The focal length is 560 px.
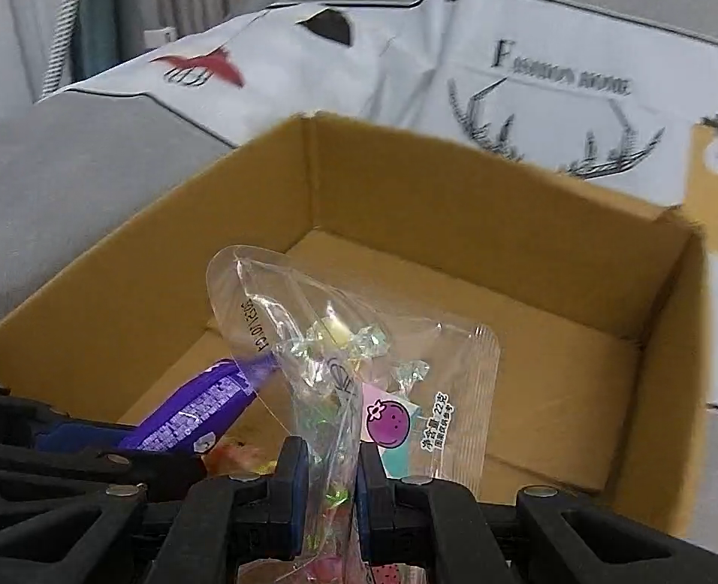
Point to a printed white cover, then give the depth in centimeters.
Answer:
[601, 65], 43.2 centimeters

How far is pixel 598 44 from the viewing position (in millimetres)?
434

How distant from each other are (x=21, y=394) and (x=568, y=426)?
28.9cm

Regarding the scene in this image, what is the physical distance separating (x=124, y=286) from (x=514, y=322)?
0.242 metres

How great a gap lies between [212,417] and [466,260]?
0.228 m

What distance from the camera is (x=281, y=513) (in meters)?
0.090

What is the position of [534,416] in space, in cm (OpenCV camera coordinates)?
(10.0, 6.9, 30.2)

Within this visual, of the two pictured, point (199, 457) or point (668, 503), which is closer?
point (668, 503)

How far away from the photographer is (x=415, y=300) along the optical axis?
37.7 centimetres

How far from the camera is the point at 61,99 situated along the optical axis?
0.336 meters

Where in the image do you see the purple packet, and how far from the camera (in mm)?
(203, 411), 206 mm

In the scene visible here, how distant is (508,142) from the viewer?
458mm

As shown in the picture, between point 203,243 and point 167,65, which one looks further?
point 167,65

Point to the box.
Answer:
(668, 328)

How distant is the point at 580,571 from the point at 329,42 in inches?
19.72

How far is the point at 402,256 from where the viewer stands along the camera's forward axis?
0.409 meters

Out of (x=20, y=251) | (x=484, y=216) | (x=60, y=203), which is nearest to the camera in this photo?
(x=20, y=251)

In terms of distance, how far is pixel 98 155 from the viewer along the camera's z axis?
0.972ft

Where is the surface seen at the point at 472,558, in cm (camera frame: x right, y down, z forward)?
(1.6, 3.5, 6.8)

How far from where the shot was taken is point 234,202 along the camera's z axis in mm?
348
